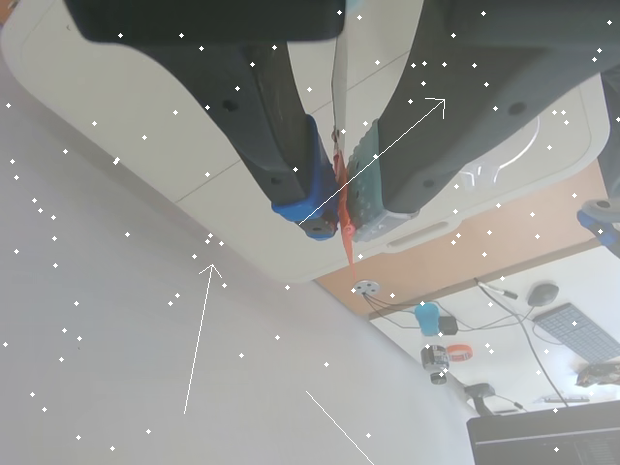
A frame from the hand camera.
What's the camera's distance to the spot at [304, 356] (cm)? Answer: 90.4 cm.
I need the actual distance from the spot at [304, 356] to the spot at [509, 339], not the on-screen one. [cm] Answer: 72.8 cm.
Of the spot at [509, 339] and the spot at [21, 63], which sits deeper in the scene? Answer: The spot at [509, 339].
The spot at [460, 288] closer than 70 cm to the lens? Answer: No.
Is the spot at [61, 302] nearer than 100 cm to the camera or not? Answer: Yes.
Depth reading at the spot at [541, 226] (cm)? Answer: 86.1 cm.
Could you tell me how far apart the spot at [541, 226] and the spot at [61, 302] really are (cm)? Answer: 95.2 cm.
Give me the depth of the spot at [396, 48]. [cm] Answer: 40.1 cm.
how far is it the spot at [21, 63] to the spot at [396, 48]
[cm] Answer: 42.8 cm.
